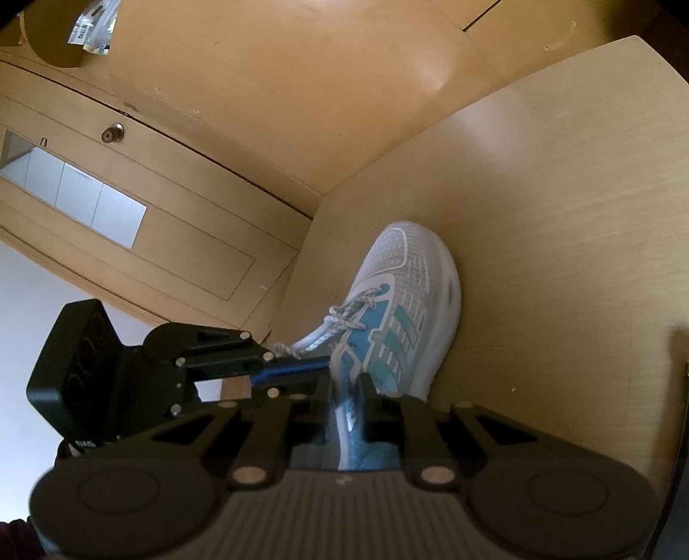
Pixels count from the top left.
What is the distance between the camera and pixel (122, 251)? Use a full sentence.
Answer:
In this image, the depth of pixel (122, 251) is roughly 1012 millimeters.
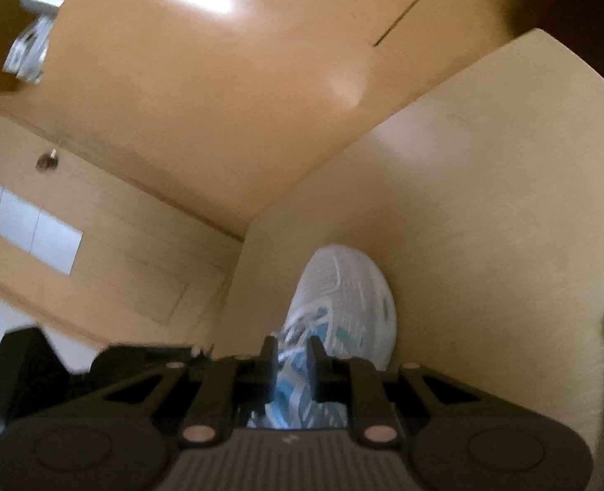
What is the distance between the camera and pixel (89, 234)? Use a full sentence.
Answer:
In this image, the depth of pixel (89, 234) is roughly 939 millimeters.
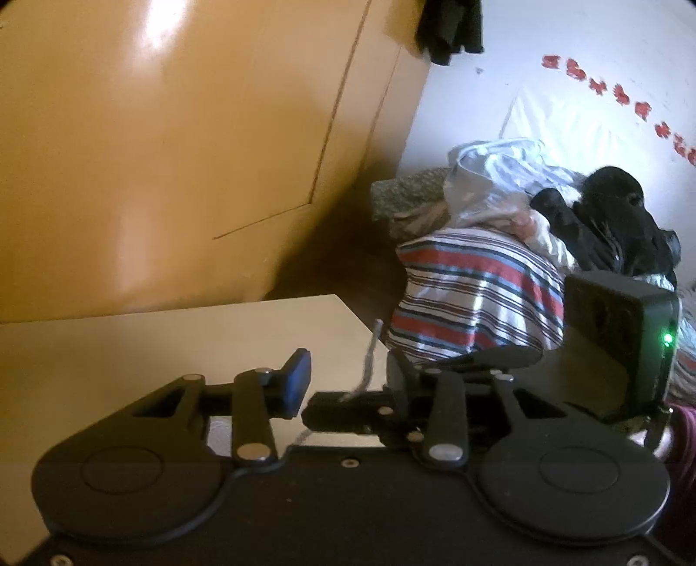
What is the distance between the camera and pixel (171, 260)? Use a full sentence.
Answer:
In this image, the depth of pixel (171, 260) is roughly 516 millimeters.
